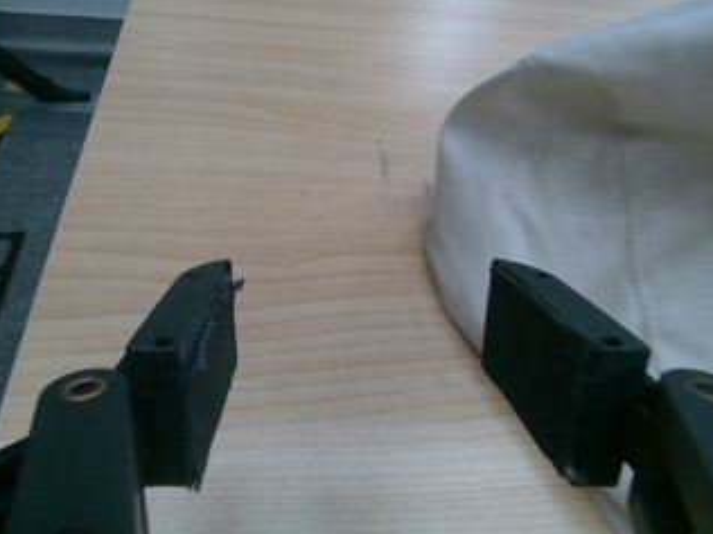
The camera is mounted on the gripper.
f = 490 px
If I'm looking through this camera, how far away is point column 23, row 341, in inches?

6.4 in

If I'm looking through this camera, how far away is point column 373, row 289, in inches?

8.1 in

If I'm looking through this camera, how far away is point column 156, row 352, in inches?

2.6 in

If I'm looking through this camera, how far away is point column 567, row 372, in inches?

3.1 in

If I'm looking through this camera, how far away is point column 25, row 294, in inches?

33.2 in

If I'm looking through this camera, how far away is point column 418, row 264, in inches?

8.7 in

